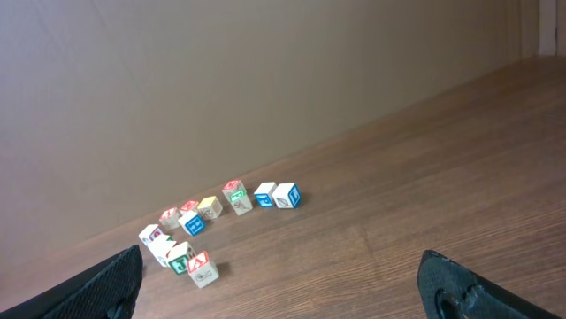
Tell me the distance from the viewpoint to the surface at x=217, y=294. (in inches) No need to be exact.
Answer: 14
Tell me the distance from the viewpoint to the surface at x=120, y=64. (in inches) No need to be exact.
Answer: 21
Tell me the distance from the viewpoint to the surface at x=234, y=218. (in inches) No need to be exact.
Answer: 20
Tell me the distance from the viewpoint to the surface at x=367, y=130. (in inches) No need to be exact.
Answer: 23
